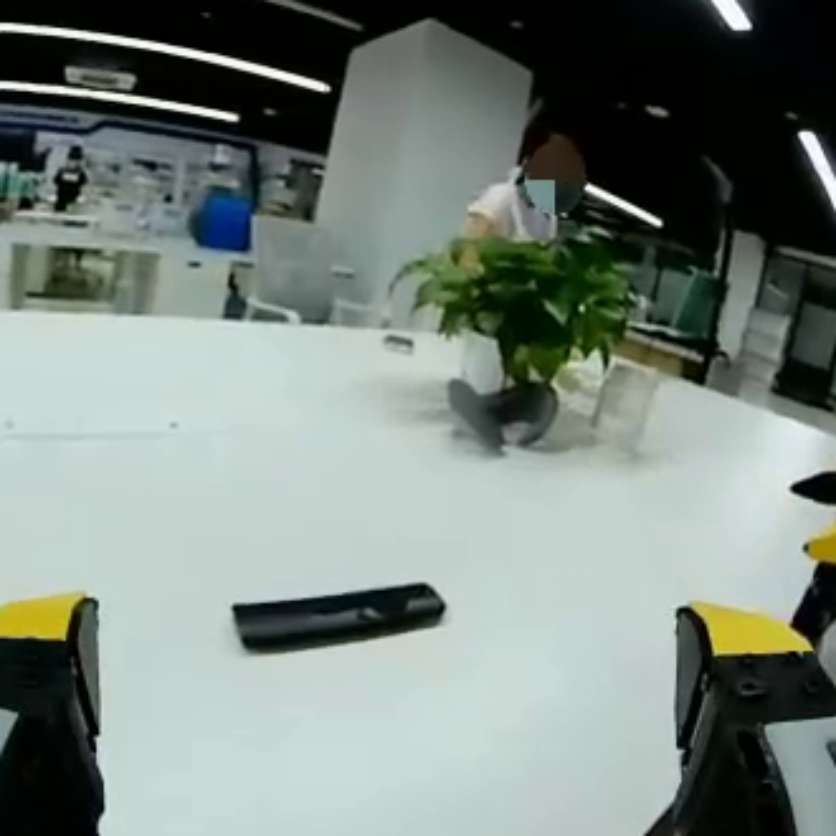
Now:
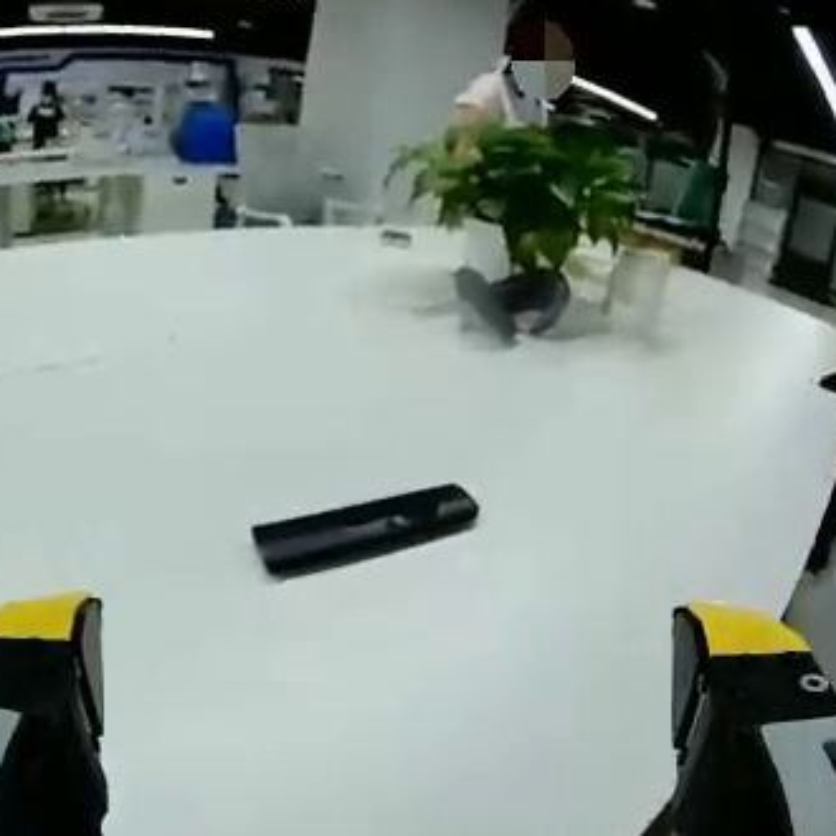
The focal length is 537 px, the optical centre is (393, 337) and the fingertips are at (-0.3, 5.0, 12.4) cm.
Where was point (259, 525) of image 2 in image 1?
[239, 604]
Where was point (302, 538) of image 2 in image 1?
[278, 620]
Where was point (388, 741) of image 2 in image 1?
[343, 805]
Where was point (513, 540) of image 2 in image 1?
[482, 637]
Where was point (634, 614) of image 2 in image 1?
[595, 708]
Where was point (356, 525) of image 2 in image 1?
[329, 613]
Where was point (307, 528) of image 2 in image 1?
[284, 611]
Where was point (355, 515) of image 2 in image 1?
[329, 604]
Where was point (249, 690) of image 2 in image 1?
[218, 748]
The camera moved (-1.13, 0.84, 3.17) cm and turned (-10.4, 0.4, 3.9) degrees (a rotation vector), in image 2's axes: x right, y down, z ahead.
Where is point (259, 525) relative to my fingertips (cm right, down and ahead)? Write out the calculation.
In image 1: (239, 604)
Lens distortion: too large to triangulate
Depth ≈ 31.9 cm
Right of the camera ≈ -8.5 cm
Down from the camera ≈ 11.9 cm
From the fingertips = (right, down, depth) − fingertips = (-8.5, 11.9, 31.9) − (-0.3, 5.0, 12.4) = (-8.2, 6.9, 19.5) cm
Between the fingers? no
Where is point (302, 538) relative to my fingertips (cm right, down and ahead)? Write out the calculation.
In image 1: (278, 620)
Lens distortion: too large to triangulate
Depth ≈ 31.4 cm
Right of the camera ≈ -5.7 cm
Down from the camera ≈ 12.5 cm
From the fingertips = (right, down, depth) − fingertips = (-5.7, 12.5, 31.4) − (-0.3, 5.0, 12.4) = (-5.4, 7.5, 19.0) cm
Between the fingers? no
